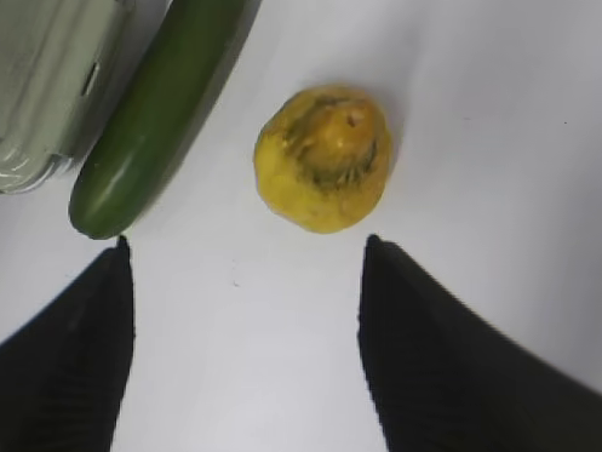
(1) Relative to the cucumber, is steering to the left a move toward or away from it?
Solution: toward
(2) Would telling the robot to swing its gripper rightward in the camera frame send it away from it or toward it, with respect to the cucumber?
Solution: away from it
